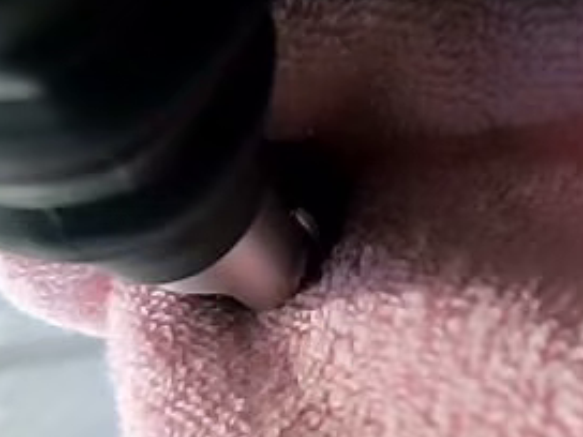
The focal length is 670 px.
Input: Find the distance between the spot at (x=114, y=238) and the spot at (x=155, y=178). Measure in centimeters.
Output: The estimated distance from the spot at (x=155, y=178) to the spot at (x=114, y=238) is 1.0 centimetres.
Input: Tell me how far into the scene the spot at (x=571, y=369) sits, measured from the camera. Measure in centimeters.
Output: Measured from the camera, the spot at (x=571, y=369) is 9.1 centimetres away.
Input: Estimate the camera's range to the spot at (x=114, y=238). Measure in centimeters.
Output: Relative to the camera, the spot at (x=114, y=238) sits at a depth of 8.5 centimetres.
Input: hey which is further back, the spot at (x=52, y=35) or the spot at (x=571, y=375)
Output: Of the two, the spot at (x=52, y=35) and the spot at (x=571, y=375), the farther is the spot at (x=571, y=375).
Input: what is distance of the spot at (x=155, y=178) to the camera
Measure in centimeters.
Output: From the look of it, the spot at (x=155, y=178) is 8.2 centimetres from the camera.
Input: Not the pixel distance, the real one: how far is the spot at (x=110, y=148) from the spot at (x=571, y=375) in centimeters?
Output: The straight-line distance between the spot at (x=110, y=148) and the spot at (x=571, y=375) is 6.7 centimetres.
